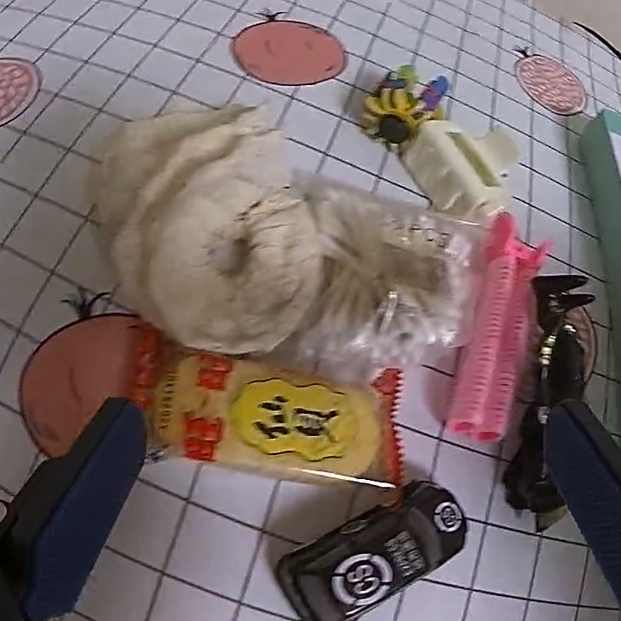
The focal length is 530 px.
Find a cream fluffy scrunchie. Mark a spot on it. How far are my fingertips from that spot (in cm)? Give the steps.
Where the fingertips would meet: at (339, 398), depth ≈ 13.1 cm
Cream fluffy scrunchie: at (208, 228), depth ≈ 18.3 cm
Forward = object depth - fingertip depth = 18.3 - 13.1 = 5.2 cm
Right of the fingertips ≈ -4.6 cm
Down from the fingertips ≈ -4.6 cm
Total distance = √(forward² + right² + down²) = √(5.2² + (-4.6)² + (-4.6)²) = 8.3 cm
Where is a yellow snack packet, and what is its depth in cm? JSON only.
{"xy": [265, 416], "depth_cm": 16.3}
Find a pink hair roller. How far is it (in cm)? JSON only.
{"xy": [496, 328], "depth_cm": 20.6}
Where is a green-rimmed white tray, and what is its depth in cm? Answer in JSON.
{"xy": [610, 255], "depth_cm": 27.1}
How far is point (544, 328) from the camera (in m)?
0.215
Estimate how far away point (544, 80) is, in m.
0.351
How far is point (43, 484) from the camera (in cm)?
7.3
